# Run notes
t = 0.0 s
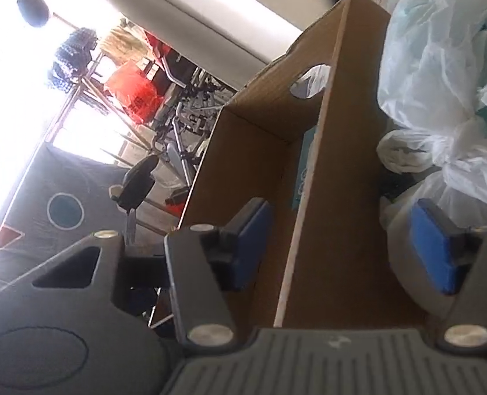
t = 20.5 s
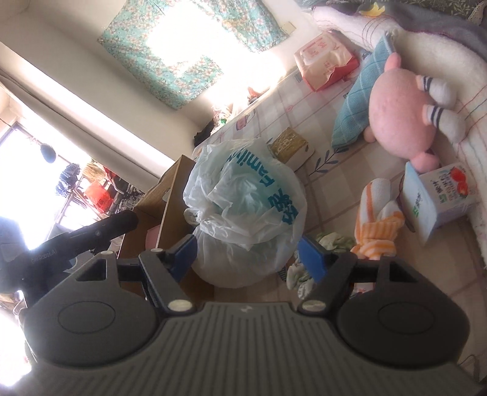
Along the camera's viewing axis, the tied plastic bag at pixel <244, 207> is 0.28 m out.
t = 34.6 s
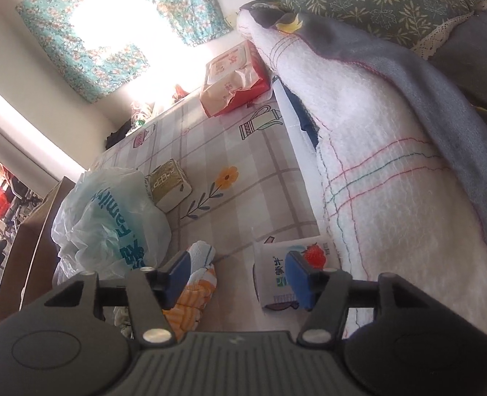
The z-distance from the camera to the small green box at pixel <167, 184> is 0.38 m.
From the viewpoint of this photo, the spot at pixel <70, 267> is 0.28 m away.
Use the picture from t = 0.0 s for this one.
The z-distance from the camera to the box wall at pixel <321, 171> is 0.29 m.
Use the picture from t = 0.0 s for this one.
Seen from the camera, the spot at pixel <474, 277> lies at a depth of 0.07 m.
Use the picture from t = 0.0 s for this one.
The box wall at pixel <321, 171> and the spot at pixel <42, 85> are 2.69 m apart.
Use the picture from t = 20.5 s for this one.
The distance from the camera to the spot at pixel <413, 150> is 0.17 m.
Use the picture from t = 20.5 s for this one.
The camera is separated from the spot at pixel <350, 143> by 0.30 m.
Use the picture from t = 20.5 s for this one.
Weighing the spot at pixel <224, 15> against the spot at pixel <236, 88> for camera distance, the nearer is the spot at pixel <224, 15>.
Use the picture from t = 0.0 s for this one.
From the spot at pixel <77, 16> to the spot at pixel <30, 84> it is 0.58 m.
